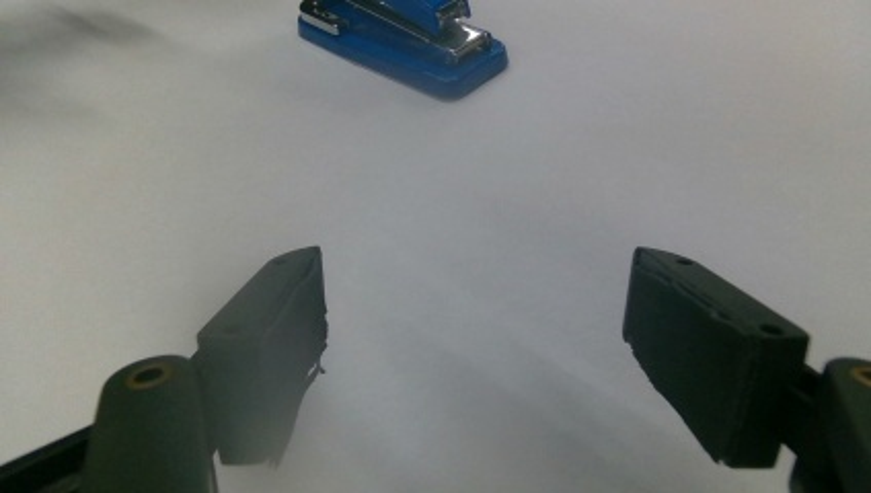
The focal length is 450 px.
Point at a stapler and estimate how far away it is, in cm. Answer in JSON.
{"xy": [405, 38], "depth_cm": 22.8}
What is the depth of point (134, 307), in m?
0.156
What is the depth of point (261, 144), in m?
0.208
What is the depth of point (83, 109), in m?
0.241
